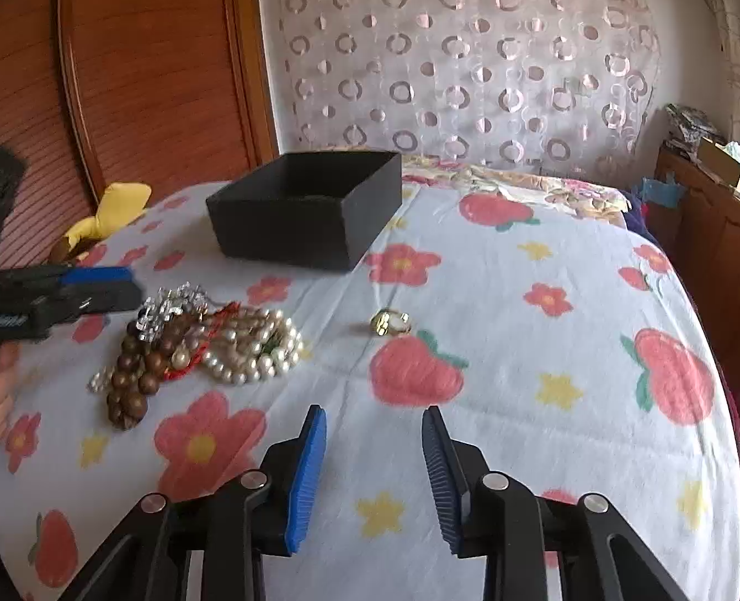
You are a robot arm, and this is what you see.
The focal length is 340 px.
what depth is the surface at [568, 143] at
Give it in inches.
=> 62.5 inches.
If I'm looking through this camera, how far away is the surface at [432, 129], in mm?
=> 1869 millimetres.
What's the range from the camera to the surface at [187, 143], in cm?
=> 96.0 centimetres.
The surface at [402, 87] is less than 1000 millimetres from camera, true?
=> No.
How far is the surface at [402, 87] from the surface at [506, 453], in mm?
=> 2113 millimetres.
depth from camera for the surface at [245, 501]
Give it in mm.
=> 65 millimetres.
